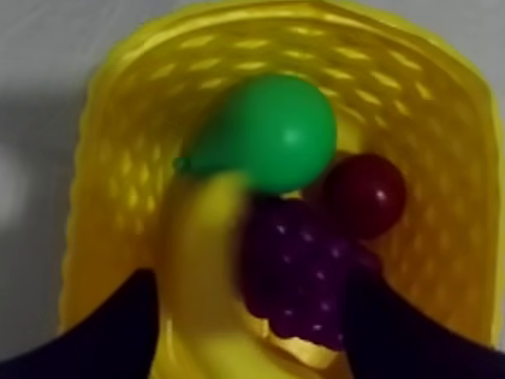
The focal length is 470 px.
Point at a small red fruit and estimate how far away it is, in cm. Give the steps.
Location: (363, 194)
Edge pixels: (338, 164), (392, 225)
Size in the image = sqrt((392 - 338)**2 + (225 - 164)**2) = 81 px
Actual size ~ 5.0 cm
Distance = focal length * actual size / size in the image = 470 * 5.0 / 81 = 29.0 cm
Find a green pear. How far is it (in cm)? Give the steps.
Location: (279, 131)
Edge pixels: (212, 117), (335, 148)
Size in the image = sqrt((335 - 212)**2 + (148 - 117)**2) = 127 px
Actual size ~ 7.5 cm
Distance = focal length * actual size / size in the image = 470 * 7.5 / 127 = 27.8 cm
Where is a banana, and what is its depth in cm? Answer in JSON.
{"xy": [201, 276], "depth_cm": 25.2}
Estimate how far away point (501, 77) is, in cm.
33.8
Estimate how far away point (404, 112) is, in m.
0.255
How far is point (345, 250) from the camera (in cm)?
25.3
